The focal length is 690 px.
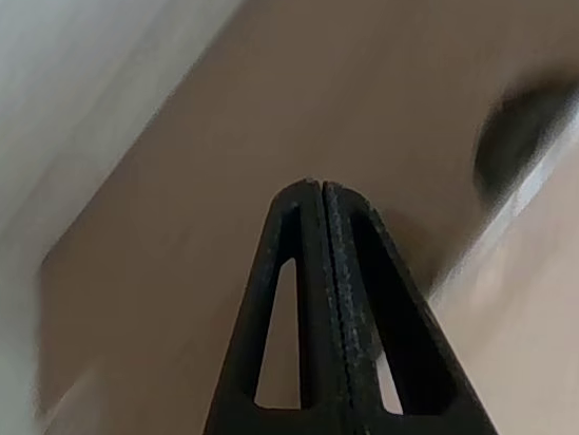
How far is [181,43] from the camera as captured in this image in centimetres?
26.0

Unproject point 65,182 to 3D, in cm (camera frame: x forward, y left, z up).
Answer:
(27.4, 9.1, 1.4)

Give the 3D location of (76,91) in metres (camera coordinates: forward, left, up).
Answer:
(0.257, 0.081, 0.048)

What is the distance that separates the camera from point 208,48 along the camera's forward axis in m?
0.264

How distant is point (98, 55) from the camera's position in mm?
252

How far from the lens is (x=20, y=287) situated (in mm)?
292

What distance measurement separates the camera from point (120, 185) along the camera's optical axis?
0.870ft

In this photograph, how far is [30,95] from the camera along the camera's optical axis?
25.2cm

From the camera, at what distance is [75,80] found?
25.4 cm

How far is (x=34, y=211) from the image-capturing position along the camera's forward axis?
0.907ft

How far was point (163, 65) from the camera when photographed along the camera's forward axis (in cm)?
26.3
